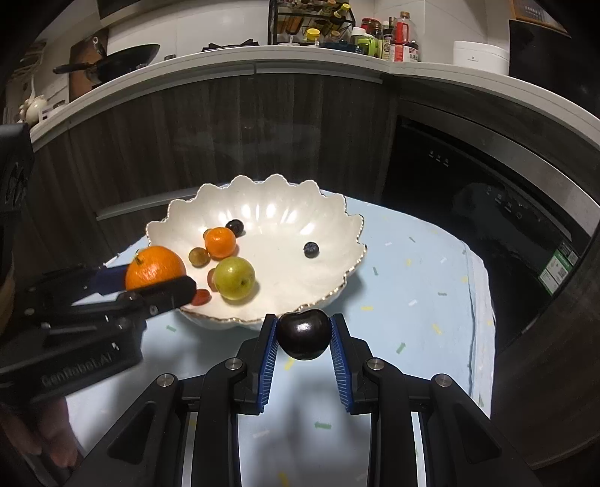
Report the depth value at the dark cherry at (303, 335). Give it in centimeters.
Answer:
10.3 centimeters
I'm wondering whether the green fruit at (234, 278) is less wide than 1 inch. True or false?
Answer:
False
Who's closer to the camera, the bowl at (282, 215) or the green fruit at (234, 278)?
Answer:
The green fruit
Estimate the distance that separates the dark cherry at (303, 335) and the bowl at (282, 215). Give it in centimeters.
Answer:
28.7 centimeters
